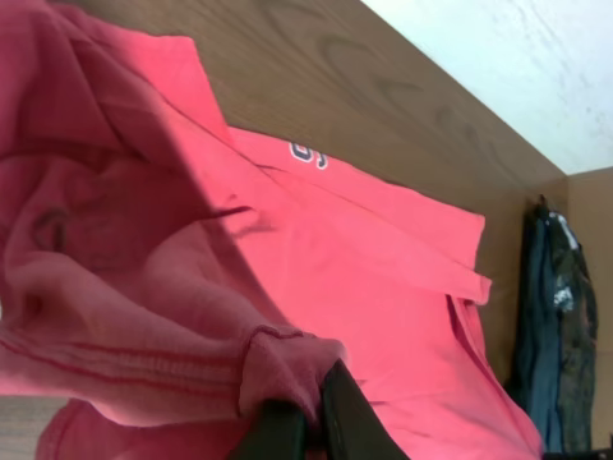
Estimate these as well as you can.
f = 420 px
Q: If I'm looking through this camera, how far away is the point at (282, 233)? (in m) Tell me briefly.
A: The camera is separated from the point at (282, 233) by 0.404 meters.
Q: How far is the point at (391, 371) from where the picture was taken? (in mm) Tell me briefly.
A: In camera coordinates, the point at (391, 371) has a depth of 486 millimeters.
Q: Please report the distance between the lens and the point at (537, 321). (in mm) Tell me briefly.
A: The point at (537, 321) appears at a camera distance of 711 millimeters.
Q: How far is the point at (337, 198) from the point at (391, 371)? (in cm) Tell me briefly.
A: The distance of the point at (337, 198) from the point at (391, 371) is about 21.3 centimeters.
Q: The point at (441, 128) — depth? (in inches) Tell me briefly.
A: Relative to the camera, the point at (441, 128) sits at a depth of 25.3 inches.
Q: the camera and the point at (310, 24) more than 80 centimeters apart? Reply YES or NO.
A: NO.
